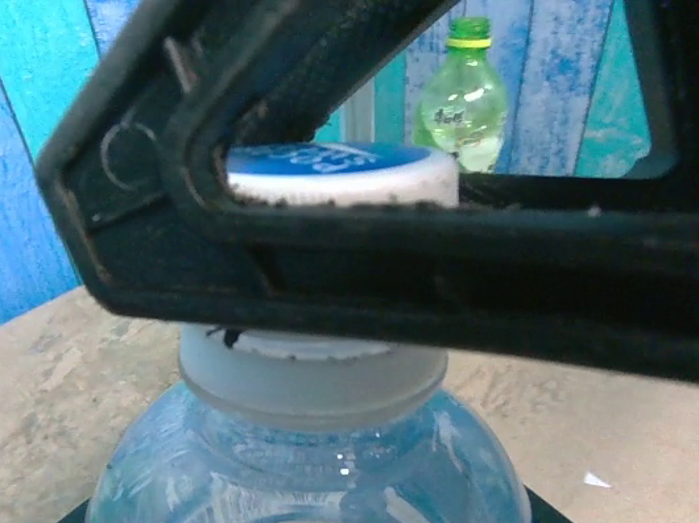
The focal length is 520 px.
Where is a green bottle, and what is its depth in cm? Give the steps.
Position in the image: (462, 108)
Opposite edges: (424, 88), (506, 98)
Size in pixels = sqrt((506 - 424)^2 + (98 - 88)^2) = 83 px
Actual size: about 5.7 cm
Distance from the camera = focal length * actual size / size in pixels = 520 * 5.7 / 83 = 35.7 cm
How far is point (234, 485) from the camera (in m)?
0.06
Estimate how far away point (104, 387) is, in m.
0.39
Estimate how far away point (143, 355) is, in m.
0.42
